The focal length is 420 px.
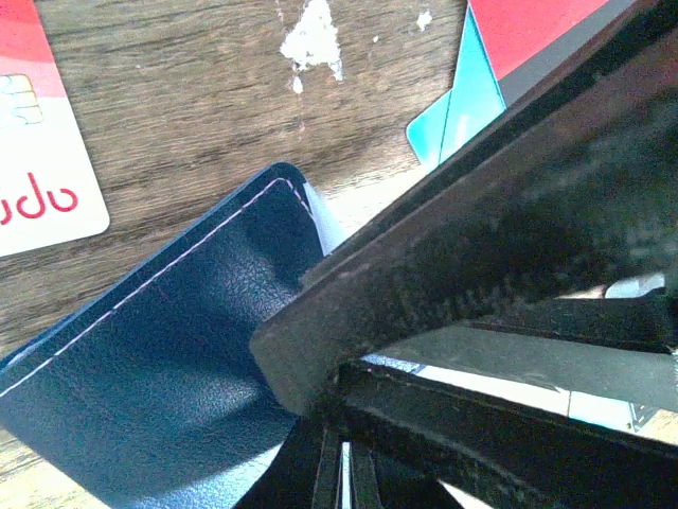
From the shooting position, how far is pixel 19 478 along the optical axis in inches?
3.68

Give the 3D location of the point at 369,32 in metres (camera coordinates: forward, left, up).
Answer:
(0.101, -0.006, 0.055)

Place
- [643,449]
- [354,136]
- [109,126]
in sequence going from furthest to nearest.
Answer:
[354,136] → [109,126] → [643,449]

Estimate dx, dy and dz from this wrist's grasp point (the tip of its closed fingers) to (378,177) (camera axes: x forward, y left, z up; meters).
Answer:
(0.017, -0.009, 0.056)

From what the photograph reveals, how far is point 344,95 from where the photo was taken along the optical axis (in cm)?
10.3

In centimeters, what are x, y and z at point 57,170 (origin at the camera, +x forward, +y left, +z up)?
(8.2, 5.7, 1.7)

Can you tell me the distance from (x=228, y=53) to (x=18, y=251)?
5.9 cm

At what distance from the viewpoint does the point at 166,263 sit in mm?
78

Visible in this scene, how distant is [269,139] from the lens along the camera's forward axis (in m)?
0.098

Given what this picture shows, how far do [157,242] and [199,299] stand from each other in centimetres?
2.2

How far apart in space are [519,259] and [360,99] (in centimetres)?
8.4

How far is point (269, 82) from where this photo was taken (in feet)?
0.310

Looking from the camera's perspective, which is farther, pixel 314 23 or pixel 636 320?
pixel 314 23

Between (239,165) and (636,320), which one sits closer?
(636,320)

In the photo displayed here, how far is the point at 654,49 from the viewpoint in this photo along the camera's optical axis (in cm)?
2.9

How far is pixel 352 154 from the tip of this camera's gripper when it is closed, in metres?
0.063

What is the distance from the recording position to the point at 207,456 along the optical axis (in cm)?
8.9

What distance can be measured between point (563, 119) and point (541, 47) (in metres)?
0.112

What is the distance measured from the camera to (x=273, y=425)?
0.307ft

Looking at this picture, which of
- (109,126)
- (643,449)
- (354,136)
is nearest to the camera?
(643,449)

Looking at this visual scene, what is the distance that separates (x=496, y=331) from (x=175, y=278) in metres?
0.058

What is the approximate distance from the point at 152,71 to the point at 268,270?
0.048m

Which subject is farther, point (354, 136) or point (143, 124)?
point (354, 136)

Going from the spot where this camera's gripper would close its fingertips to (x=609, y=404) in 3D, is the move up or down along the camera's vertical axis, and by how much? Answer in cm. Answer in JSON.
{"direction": "down", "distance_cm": 3.3}

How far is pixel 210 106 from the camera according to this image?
0.091 meters

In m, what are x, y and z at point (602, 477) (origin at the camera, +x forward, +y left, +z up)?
(0.046, -0.029, -0.024)

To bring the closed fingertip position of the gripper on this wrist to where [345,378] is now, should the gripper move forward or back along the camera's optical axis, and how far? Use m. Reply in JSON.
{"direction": "back", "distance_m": 0.034}
